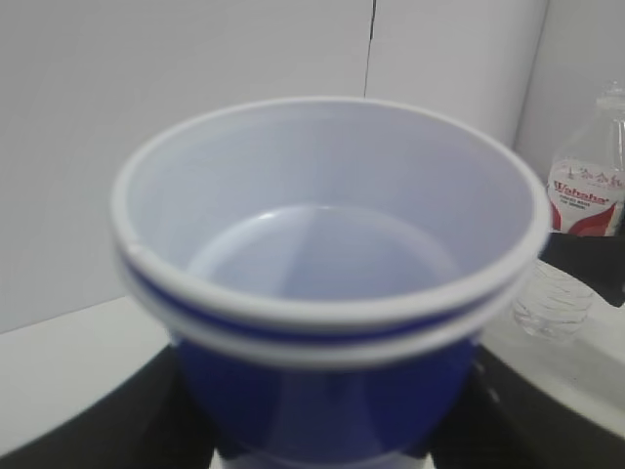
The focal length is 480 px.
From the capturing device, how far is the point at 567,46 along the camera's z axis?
73.4 centimetres

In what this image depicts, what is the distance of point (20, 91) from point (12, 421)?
0.227m

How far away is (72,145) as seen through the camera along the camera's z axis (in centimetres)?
37.9

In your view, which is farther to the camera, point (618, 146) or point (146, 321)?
point (146, 321)

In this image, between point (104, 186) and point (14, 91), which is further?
point (104, 186)

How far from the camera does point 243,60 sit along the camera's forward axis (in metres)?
0.440

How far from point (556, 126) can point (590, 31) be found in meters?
0.145

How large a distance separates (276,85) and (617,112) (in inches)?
11.33

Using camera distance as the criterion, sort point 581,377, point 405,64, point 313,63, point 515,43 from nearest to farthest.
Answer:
point 581,377 → point 313,63 → point 405,64 → point 515,43

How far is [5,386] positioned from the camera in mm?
352

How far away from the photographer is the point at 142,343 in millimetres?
403

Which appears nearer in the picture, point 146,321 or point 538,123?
point 146,321

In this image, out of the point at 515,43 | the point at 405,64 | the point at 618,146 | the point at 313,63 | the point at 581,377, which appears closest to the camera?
the point at 618,146

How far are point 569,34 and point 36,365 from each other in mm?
796

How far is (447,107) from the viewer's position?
2.199 feet

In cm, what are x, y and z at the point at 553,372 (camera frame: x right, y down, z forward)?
(20.0, 12.8, 40.2)

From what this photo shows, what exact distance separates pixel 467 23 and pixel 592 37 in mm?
219

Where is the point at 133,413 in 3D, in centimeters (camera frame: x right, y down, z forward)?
(-2.7, 2.9, 7.3)

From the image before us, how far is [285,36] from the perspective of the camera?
458 millimetres

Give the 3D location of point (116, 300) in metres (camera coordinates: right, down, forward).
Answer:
(-0.184, 0.077, 0.454)

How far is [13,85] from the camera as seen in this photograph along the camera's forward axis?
13.35 inches

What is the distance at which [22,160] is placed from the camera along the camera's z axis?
0.362 metres

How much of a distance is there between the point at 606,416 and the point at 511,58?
538 millimetres
